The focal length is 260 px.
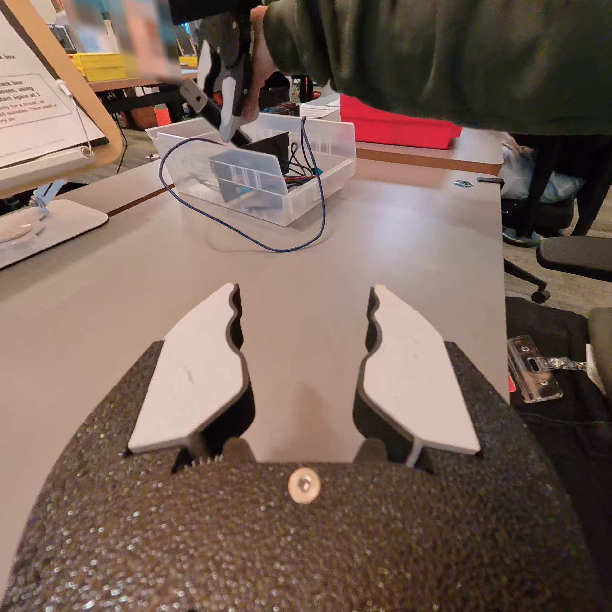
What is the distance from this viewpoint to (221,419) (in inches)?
2.56

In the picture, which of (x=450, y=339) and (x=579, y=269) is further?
(x=579, y=269)

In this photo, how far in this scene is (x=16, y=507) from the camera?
160mm

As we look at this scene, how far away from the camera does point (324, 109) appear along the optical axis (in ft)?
3.319

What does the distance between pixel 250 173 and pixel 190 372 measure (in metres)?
0.356

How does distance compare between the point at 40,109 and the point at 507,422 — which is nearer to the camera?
the point at 507,422

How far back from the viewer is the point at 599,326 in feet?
0.916

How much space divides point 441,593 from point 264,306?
0.837 feet

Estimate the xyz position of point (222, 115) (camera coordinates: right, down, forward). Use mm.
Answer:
(-122, -279, 383)

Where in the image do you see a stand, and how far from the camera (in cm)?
[102, 120], 37.3 cm

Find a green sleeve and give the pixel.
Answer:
(432, 57)

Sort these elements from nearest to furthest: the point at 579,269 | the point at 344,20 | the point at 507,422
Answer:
1. the point at 507,422
2. the point at 344,20
3. the point at 579,269

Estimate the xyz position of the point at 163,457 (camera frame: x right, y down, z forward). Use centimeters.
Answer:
(-3.1, 3.3, 5.7)

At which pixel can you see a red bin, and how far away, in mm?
[399,125], 625 mm

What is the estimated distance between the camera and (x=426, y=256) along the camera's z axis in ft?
1.117

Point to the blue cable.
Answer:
[258,242]

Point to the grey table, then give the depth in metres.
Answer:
[130,299], 0.292 metres

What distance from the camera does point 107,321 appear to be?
0.269 metres

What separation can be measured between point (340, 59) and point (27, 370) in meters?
0.442

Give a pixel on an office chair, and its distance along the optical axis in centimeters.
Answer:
(580,255), 35.6 centimeters

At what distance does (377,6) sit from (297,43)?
3.72 inches

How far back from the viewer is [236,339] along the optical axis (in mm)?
100

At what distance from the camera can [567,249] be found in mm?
368
